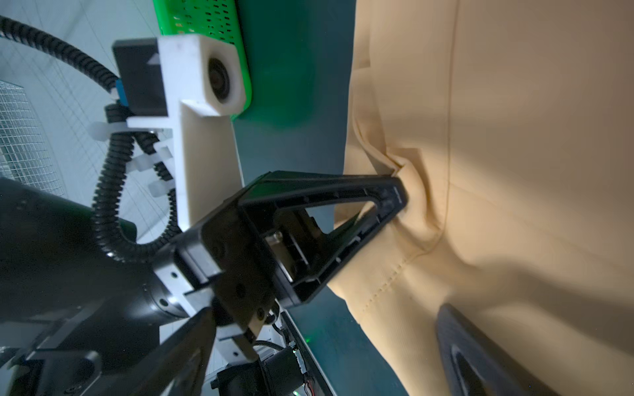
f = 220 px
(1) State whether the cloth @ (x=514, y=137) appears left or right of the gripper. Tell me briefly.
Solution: The cloth @ (x=514, y=137) lies to the gripper's right.
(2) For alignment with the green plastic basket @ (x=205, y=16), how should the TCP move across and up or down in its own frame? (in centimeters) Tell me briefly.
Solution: It's 14.7 cm left and 14.7 cm up.
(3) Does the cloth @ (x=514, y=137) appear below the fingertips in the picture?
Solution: No.
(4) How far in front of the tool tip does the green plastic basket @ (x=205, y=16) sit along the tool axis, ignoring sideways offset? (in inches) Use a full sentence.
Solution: Along the gripper's pointing direction, the green plastic basket @ (x=205, y=16) lies ahead of the fingertips by 11.2 in.
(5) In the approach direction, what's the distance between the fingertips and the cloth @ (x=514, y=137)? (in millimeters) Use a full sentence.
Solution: The approach depth from the fingertips to the cloth @ (x=514, y=137) is about 14 mm.
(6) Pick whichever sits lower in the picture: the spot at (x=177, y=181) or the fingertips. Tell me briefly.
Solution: The fingertips are lower in the picture.
